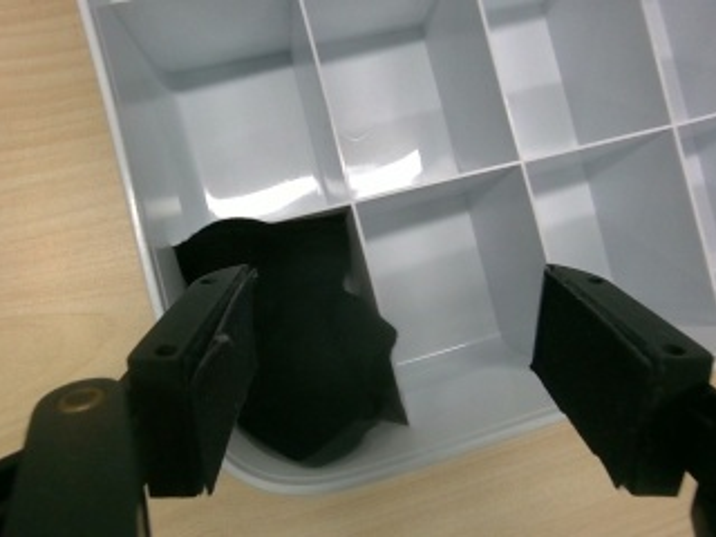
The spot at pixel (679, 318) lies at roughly 197 mm from the camera.
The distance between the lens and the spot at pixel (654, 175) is 191 mm.
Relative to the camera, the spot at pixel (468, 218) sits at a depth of 220 mm.
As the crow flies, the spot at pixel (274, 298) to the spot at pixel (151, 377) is 93 mm.
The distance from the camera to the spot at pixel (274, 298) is 158 mm.
